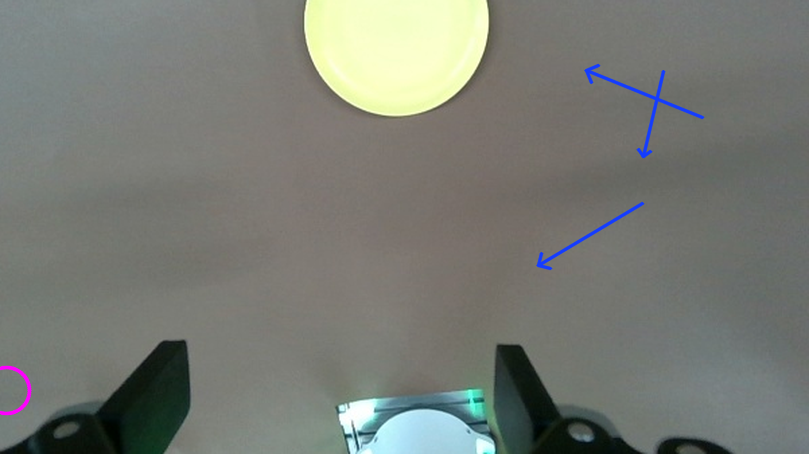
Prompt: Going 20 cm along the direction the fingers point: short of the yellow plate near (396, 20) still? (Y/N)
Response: Y.

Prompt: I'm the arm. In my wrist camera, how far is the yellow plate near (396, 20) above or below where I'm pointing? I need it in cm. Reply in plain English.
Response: Move 16.7 cm up.

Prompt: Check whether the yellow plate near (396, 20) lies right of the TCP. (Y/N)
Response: Y.

